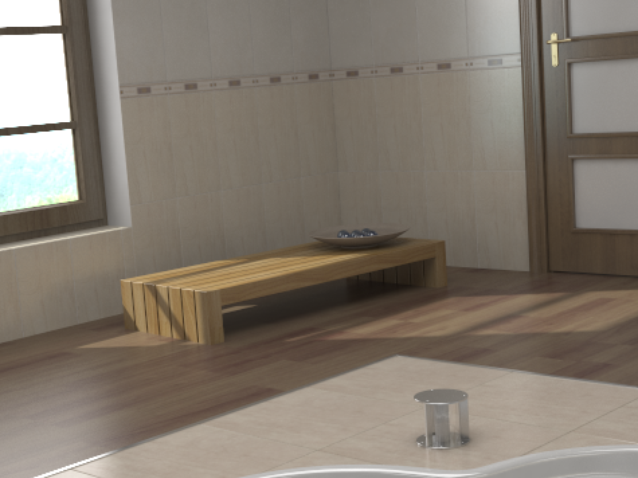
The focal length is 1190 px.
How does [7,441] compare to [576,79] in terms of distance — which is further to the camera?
[576,79]

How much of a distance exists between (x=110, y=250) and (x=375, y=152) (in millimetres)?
1701

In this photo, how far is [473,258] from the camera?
620 centimetres

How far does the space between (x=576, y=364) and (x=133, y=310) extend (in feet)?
6.53

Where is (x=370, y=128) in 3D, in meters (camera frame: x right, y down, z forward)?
(0.27, -0.60, 6.53)

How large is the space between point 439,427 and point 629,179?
8.73 ft

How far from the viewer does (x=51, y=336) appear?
17.0ft

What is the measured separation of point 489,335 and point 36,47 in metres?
2.43

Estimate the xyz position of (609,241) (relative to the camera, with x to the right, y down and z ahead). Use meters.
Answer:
(1.35, 0.01, 5.70)

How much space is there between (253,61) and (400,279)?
1.38 metres

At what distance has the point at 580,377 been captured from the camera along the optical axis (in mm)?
3946

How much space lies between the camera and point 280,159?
6.37 meters

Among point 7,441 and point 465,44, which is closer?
point 7,441

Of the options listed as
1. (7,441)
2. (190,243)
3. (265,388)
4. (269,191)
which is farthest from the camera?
(269,191)

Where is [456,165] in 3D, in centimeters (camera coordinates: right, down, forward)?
(70, -37, 619)

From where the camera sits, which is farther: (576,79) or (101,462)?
(576,79)

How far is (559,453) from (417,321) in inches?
73.6

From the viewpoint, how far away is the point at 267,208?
6.31 metres

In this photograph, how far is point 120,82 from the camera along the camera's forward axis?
554cm

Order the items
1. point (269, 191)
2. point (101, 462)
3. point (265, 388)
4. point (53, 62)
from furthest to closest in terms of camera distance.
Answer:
point (269, 191) → point (53, 62) → point (265, 388) → point (101, 462)

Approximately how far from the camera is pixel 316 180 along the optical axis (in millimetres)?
6590

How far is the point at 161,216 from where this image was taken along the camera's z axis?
227 inches

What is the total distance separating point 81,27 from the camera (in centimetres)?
556
